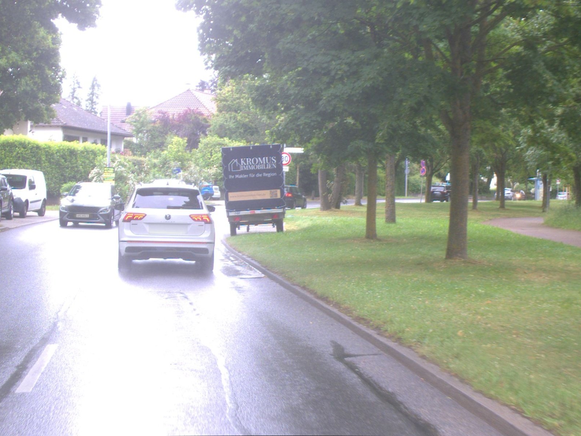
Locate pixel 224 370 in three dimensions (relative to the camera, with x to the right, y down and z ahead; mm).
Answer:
(-576, 1315, 10793)

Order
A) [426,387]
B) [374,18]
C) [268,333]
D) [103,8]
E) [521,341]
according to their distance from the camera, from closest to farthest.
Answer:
[426,387]
[521,341]
[268,333]
[374,18]
[103,8]

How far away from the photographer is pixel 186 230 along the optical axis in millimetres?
22289

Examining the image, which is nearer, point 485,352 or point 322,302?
point 485,352

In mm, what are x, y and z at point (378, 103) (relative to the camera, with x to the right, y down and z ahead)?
(1340, -1728, 18904)

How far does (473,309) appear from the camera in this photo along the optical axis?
1441cm

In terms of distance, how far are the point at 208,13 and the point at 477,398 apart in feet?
47.3

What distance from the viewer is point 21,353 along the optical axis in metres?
11.8

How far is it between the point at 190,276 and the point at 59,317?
7289mm

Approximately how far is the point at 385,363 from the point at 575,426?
12.9 feet

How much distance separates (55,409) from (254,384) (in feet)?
6.07

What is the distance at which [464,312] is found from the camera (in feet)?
46.2

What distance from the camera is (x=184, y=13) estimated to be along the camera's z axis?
22.3m

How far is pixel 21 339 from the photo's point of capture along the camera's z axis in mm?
12784

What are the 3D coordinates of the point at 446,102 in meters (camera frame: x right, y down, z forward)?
(2.34, -1.73, 18.78)

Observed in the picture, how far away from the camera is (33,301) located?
17195 mm

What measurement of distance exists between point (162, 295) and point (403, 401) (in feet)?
30.5

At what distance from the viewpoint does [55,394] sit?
930cm

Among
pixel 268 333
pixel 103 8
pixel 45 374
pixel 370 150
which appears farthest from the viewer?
pixel 103 8

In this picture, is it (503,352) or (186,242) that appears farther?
(186,242)

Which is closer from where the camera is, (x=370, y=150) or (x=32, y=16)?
(x=370, y=150)

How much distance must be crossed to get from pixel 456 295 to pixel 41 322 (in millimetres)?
5312

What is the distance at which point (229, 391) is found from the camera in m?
9.50
